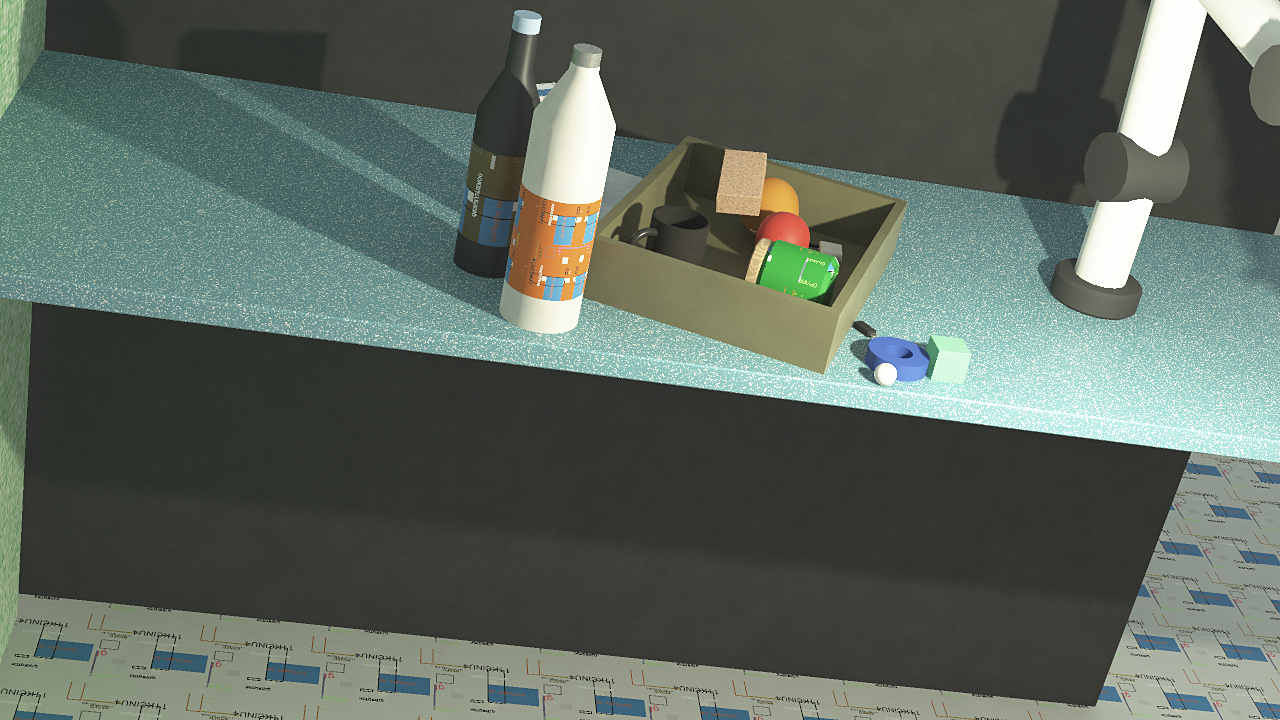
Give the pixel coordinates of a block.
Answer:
[947,359]

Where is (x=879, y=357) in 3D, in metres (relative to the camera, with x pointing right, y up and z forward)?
(0.268, 0.003, 2.105)

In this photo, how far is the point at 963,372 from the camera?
6.962 feet

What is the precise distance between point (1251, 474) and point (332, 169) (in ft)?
8.508

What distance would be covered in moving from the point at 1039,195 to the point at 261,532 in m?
1.310

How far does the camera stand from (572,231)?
1.990m

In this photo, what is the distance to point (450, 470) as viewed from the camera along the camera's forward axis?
9.636ft

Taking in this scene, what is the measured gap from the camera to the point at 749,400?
2.922 meters

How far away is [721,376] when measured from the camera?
205.4cm

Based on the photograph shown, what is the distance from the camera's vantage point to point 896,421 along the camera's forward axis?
2962mm

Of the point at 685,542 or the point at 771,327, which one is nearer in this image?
the point at 771,327

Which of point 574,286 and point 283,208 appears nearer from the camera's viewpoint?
point 574,286

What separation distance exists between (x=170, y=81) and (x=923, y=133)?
1064 mm

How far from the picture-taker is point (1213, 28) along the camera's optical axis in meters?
2.693

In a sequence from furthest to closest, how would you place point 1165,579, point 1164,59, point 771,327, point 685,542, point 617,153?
point 1165,579 > point 685,542 > point 617,153 > point 1164,59 > point 771,327

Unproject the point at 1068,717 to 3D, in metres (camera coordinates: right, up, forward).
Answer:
(0.736, -0.614, 3.227)

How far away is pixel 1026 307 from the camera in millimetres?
2360

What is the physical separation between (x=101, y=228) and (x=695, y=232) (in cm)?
66.1
